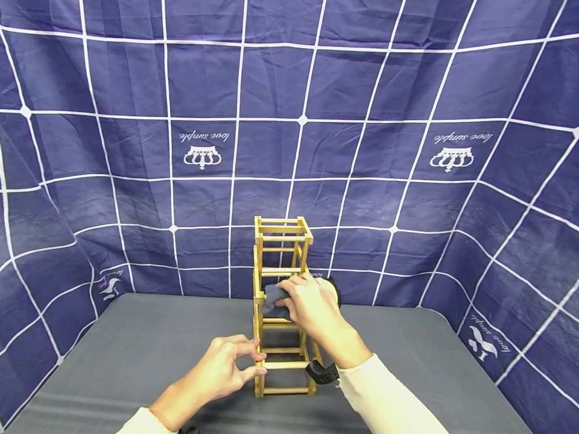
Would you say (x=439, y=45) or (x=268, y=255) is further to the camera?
(x=268, y=255)

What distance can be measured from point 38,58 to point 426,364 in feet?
3.73

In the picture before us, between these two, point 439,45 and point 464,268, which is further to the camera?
point 464,268

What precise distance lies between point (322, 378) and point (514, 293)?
18.00 inches

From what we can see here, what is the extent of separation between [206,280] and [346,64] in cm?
73.4

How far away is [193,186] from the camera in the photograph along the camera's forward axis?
68.1cm

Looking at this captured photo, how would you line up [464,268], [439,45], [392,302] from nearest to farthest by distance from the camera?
[439,45] < [464,268] < [392,302]

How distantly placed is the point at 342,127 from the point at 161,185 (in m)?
0.47

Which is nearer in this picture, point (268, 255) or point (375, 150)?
point (375, 150)

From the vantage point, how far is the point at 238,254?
0.82 meters

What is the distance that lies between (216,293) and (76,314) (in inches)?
14.72

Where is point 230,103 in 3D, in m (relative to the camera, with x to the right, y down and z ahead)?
(-0.131, -0.280, 0.603)

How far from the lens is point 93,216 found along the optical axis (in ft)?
2.19

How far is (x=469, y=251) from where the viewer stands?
2.466 feet

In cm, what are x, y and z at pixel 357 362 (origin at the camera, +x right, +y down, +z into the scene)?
(10.4, 24.8, 43.9)

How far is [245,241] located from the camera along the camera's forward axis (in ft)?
2.63

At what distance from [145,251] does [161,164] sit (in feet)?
1.01

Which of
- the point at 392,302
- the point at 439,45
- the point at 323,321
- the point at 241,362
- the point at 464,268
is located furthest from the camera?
the point at 392,302

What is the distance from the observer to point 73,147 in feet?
1.94

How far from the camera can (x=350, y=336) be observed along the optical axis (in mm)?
456

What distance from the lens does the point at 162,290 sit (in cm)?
85.6

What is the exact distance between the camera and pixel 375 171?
74.8 centimetres

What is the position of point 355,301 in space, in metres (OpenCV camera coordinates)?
(0.206, 0.296, 0.902)
